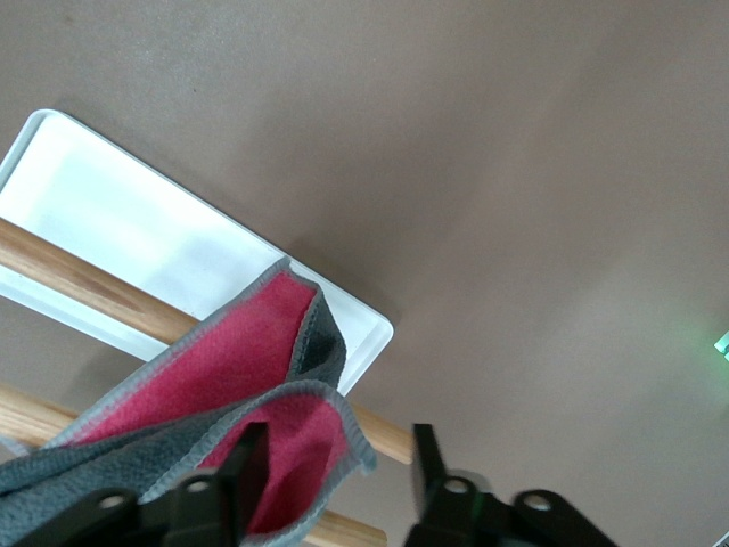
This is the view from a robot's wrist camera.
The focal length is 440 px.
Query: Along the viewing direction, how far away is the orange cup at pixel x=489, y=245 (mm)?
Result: not in view
Query: Could you estimate how far the spot at x=521, y=123 is from the camera (mm)?
Result: about 286 mm
Query: From this vantage point, how far off is the bunched cloth at pixel x=228, y=376 (mm)?
Result: about 176 mm
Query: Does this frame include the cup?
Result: no
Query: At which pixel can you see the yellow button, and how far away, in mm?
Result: can't see any yellow button
